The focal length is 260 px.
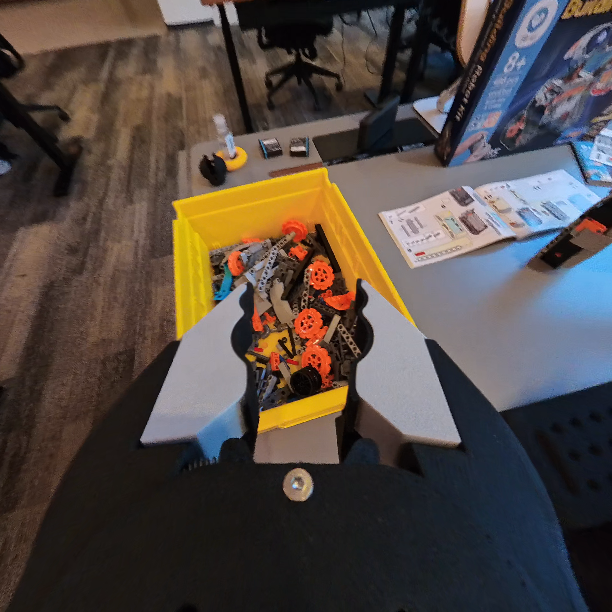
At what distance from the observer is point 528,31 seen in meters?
0.337

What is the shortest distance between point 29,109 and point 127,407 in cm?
332.0

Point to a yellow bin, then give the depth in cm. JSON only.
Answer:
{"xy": [251, 212], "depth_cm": 37.5}

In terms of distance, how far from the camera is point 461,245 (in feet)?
1.308

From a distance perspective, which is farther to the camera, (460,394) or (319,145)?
(319,145)

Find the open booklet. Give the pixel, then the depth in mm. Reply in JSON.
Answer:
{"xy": [480, 215], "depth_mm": 413}

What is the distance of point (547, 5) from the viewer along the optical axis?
1.045 feet

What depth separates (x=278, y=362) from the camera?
317mm

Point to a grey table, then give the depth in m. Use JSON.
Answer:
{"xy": [463, 314], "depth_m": 0.348}

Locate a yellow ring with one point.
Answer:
[238, 160]

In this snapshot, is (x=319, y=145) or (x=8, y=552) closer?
(x=319, y=145)

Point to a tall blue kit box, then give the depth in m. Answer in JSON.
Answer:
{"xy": [529, 83], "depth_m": 0.394}

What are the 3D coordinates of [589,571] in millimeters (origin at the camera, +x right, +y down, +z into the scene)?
(247, 231, 224)

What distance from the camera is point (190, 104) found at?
2.216 m

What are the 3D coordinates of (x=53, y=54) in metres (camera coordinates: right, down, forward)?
(-2.942, -2.939, 2.994)

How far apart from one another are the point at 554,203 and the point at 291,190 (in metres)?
0.447

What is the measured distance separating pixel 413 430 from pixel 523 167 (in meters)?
0.648

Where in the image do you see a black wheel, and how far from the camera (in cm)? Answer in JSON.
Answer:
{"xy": [306, 381], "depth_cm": 28.2}

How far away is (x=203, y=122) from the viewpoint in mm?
2053

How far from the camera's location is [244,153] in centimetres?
53.9

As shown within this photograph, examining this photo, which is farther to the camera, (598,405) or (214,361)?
(598,405)

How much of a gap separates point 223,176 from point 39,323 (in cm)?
136.0

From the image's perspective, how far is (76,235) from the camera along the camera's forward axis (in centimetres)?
149.5
